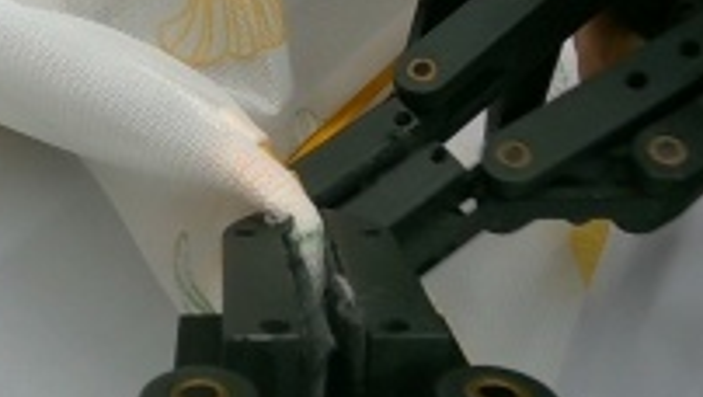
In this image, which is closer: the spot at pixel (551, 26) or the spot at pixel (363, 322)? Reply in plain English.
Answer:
The spot at pixel (551, 26) and the spot at pixel (363, 322) differ in depth, and the closer of them is the spot at pixel (363, 322).
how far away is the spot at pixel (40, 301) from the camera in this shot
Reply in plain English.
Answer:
The depth of the spot at pixel (40, 301) is 17.8 centimetres.
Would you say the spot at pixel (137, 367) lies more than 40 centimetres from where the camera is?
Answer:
No.
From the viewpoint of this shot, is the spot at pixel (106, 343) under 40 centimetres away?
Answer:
Yes.
